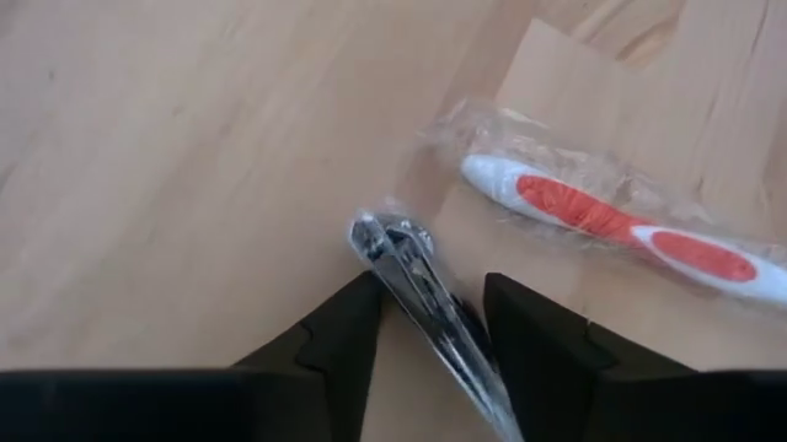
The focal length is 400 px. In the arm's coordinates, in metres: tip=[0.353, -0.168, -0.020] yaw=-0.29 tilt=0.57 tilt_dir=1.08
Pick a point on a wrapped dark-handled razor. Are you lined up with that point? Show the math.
Wrapped dark-handled razor: pixel (412, 276)
Going straight down, the gripper lands at: (433, 294)
Offset right in the image ≈ -0.009 m
Offset up in the image ≈ 0.003 m
Image right, in the arm's axes = (cos(yaw), sin(yaw)) = (cos(-0.29), sin(-0.29)) = (0.958, -0.286)
Image up, in the arm's axes = (-sin(yaw), cos(yaw)) = (0.286, 0.958)
Move = offset right × image right + offset up × image up = -0.009 × (0.958, -0.286) + 0.003 × (0.286, 0.958) = (-0.008, 0.005) m
Target = tip + move = (0.353, -0.168) + (-0.008, 0.005) = (0.345, -0.163) m
Distance to move = √((-0.008)² + 0.005²) = 0.009 m
Lined up (within 0.02 m)? 0.009 < 0.02, so yes
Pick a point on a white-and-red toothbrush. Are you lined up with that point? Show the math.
White-and-red toothbrush: pixel (615, 221)
Going straight down, the gripper lands at: (433, 294)
Offset right in the image ≈ 0.044 m
Offset up in the image ≈ 0.017 m
Image right, in the arm's axes = (cos(yaw), sin(yaw)) = (cos(-0.29), sin(-0.29)) = (0.958, -0.286)
Image up, in the arm's axes = (-sin(yaw), cos(yaw)) = (0.286, 0.958)
Move = offset right × image right + offset up × image up = 0.044 × (0.958, -0.286) + 0.017 × (0.286, 0.958) = (0.047, 0.004) m
Target = tip + move = (0.353, -0.168) + (0.047, 0.004) = (0.400, -0.164) m
Distance to move = √(0.047² + 0.004²) = 0.047 m
Lined up (within 0.02 m)? 0.047 ≥ 0.02, so no
